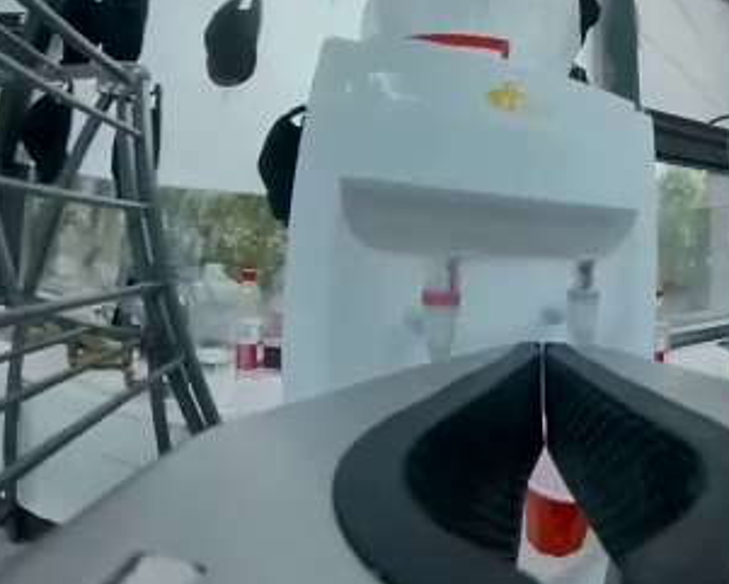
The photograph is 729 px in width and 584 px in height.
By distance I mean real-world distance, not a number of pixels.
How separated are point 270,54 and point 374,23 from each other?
2.139 ft

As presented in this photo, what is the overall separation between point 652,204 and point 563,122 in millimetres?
117

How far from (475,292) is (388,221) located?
8.6 cm

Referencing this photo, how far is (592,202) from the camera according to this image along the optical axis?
23.6cm

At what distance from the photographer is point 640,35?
71.4 centimetres

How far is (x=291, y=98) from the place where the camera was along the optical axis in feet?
2.833

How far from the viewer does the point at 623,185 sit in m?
0.235

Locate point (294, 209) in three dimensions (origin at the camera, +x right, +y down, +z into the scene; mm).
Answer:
(-45, -49, 237)

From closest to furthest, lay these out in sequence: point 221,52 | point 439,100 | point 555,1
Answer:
point 439,100 → point 555,1 → point 221,52

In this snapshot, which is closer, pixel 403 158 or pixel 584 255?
pixel 403 158

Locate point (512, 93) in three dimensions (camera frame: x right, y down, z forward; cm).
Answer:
(9.7, -14.0, 21.9)

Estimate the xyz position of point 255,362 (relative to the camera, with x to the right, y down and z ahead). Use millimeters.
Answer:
(-215, 140, 802)

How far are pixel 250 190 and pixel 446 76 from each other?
0.770 m

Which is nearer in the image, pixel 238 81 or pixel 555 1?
pixel 555 1

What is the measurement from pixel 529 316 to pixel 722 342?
109.0 centimetres

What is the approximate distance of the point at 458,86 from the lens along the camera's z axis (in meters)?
0.218

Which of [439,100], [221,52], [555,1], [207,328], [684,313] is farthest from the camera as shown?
[684,313]

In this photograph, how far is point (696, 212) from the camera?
87.1cm

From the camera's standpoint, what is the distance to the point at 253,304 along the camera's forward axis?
2.664ft

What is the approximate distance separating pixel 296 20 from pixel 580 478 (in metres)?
1.065

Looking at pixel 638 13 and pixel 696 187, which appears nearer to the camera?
pixel 638 13

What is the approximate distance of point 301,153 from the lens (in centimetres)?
23.1

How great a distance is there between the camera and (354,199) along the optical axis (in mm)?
242
